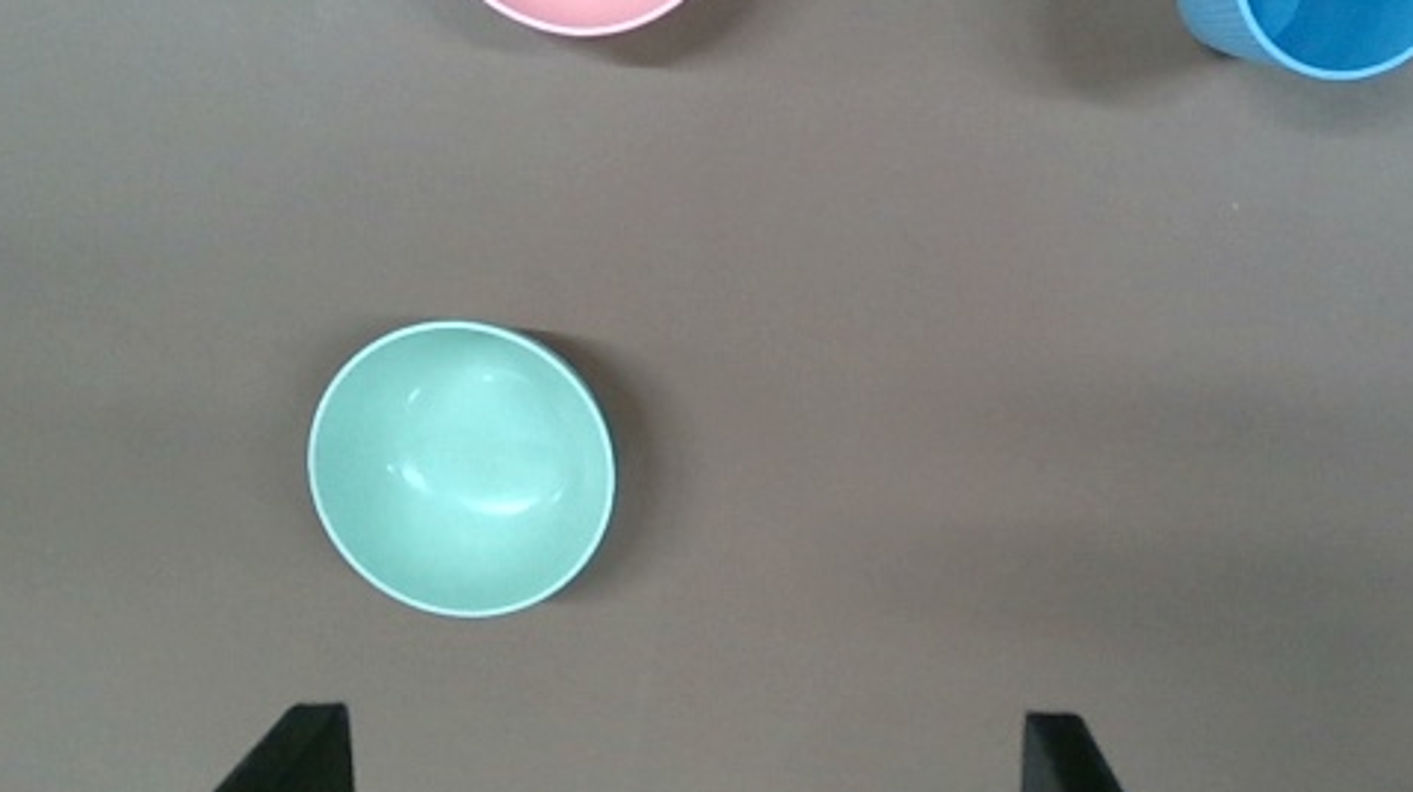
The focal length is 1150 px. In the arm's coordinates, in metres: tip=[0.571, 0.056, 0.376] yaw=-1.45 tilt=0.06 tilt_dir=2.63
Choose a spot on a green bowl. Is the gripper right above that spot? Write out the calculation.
Green bowl: at (459, 456)
Spot straight below the gripper: (768, 319)
Gap right in the picture ≈ -0.149 m
Gap up in the picture ≈ -0.066 m
Picture right, in the arm's axes = (cos(yaw), sin(yaw)) = (cos(-1.45), sin(-1.45)) = (0.121, -0.993)
Picture up, in the arm's axes = (-sin(yaw), cos(yaw)) = (0.993, 0.121)
Move = gap right × picture right + gap up × picture up = -0.149 × (0.121, -0.993) + (-0.066) × (0.993, 0.121) = (-0.084, 0.140) m
New position = tip + move = (0.571, 0.056) + (-0.084, 0.140) = (0.487, 0.196) m
Length of the move = √((-0.084)² + 0.140²) = 0.163 m
Lined up (within 0.02 m)? 0.163 ≥ 0.02, so no
